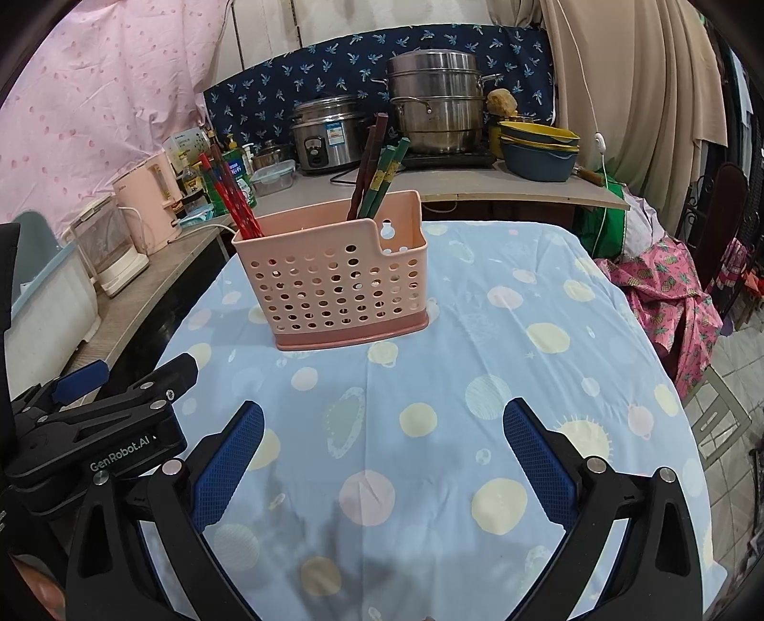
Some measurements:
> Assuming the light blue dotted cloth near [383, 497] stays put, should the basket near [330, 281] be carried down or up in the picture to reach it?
down
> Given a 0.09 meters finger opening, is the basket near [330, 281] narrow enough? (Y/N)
N
